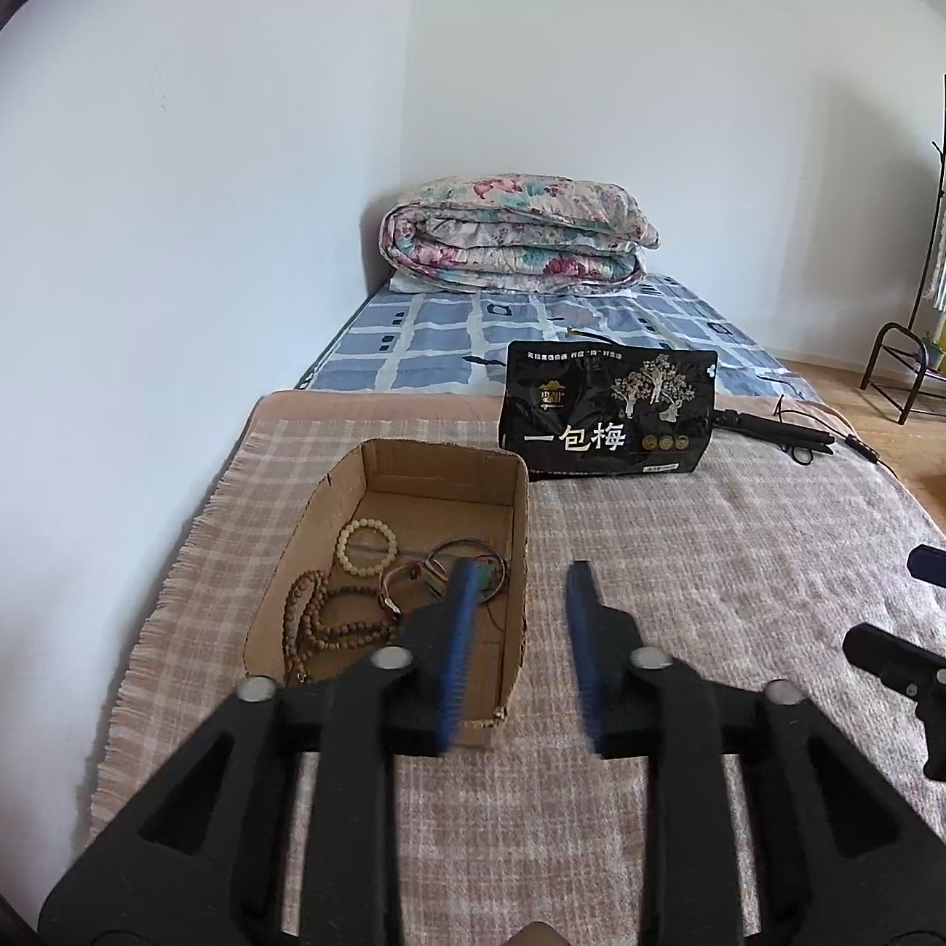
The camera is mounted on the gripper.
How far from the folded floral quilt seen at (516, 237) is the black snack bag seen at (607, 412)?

approx. 0.806m

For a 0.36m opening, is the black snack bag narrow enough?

yes

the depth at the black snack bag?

approx. 0.463m

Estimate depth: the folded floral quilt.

approx. 1.066m

